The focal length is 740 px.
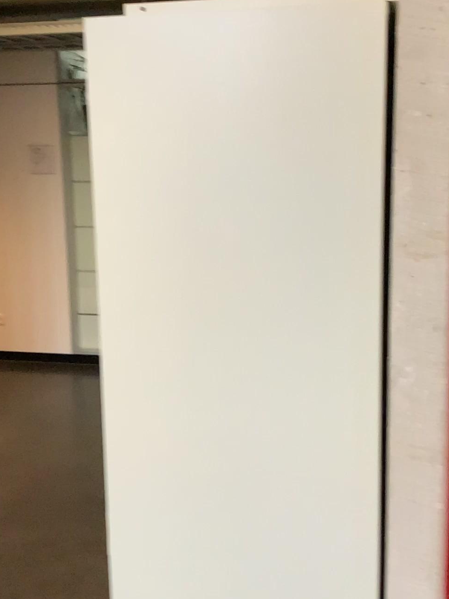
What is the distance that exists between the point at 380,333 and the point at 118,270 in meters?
0.47

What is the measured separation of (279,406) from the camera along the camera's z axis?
1287 millimetres

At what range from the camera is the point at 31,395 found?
16.5ft

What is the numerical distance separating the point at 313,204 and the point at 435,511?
1.66 ft

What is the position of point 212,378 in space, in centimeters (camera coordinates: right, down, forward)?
(-2, 14, 131)

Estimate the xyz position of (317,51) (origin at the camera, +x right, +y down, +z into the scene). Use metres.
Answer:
(0.15, -0.39, 1.15)

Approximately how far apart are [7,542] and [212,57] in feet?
8.82

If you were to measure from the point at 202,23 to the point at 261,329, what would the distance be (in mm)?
518

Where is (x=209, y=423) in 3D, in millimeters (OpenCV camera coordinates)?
(-26, 219, 1327)

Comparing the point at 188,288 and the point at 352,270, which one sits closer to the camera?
the point at 352,270

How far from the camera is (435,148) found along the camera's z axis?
1001mm

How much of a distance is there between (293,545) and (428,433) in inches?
14.9

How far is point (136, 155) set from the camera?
125cm

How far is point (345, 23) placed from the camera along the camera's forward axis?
113 cm

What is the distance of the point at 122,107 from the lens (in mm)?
1244

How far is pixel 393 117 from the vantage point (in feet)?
3.53

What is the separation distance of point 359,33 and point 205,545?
925 millimetres

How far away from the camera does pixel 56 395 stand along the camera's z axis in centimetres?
505

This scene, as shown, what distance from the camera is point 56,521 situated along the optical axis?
3.45 metres
